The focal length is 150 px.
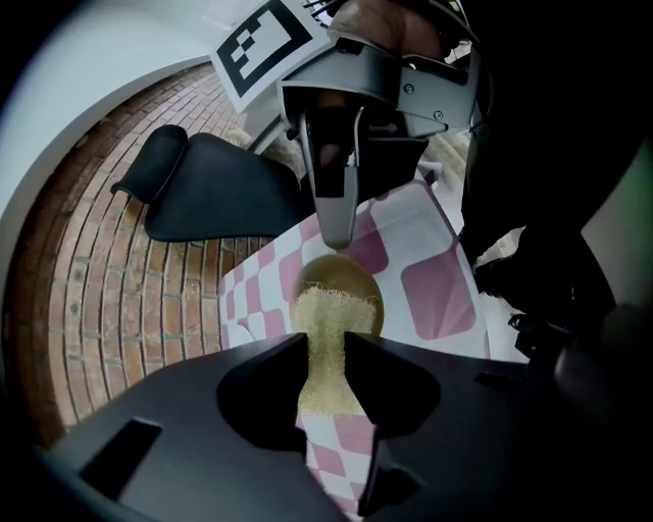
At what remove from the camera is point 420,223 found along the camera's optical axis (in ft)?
0.57

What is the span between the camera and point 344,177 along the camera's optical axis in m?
0.09

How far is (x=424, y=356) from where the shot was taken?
54 mm

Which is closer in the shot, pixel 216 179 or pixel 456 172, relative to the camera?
pixel 216 179

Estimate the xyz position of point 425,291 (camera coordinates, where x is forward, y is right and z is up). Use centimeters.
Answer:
(15.9, 11.1, -3.2)

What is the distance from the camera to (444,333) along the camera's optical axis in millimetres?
140

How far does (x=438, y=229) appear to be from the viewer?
0.528ft

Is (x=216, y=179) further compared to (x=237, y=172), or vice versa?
(x=237, y=172)

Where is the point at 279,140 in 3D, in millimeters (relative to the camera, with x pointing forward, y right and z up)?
(1044, -419, 1024)

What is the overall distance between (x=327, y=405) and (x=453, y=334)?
14.8 centimetres

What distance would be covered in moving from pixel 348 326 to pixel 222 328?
19.70 inches

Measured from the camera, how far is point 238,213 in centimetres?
42.7

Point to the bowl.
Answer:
[339, 270]

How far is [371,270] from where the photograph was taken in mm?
199

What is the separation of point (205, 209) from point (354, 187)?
47.1 cm

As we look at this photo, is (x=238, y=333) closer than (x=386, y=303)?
No

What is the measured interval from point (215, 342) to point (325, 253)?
0.48 meters

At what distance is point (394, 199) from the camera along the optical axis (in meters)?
0.20
